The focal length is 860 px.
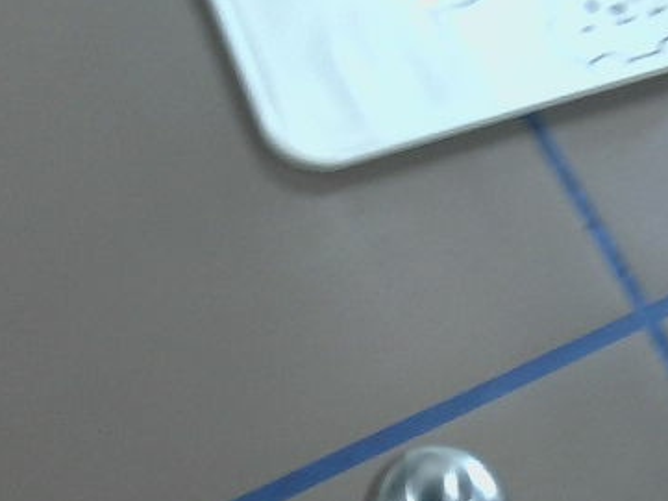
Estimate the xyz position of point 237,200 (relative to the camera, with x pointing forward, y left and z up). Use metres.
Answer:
(0.407, 0.045, 0.023)

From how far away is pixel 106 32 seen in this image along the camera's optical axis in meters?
0.431

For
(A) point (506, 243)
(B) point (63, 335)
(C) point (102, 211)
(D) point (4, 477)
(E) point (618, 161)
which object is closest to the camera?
(D) point (4, 477)

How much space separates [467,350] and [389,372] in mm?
39

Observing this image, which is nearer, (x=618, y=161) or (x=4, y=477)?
(x=4, y=477)

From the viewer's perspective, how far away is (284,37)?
0.446 meters

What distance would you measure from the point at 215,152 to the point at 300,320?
9.2 cm

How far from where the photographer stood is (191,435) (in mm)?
358

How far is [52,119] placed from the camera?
0.408 metres

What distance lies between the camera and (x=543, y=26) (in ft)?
1.569

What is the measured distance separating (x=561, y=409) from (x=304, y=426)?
0.120 m

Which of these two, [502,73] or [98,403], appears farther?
[502,73]

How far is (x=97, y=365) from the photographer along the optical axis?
36.4 cm

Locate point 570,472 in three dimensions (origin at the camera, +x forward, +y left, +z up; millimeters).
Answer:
(378, -107, -100)

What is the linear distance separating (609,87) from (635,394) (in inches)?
6.78

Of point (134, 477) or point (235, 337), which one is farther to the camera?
point (235, 337)

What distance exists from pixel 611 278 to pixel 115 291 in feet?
0.777

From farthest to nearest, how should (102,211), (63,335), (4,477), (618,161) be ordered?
(618,161), (102,211), (63,335), (4,477)

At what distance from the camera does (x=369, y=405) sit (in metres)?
0.376

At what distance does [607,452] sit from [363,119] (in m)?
0.199

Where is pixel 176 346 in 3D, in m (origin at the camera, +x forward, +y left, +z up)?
(0.373, 0.068, -0.042)

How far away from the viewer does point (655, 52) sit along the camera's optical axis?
48.3 centimetres

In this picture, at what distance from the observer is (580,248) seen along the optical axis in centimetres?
42.7
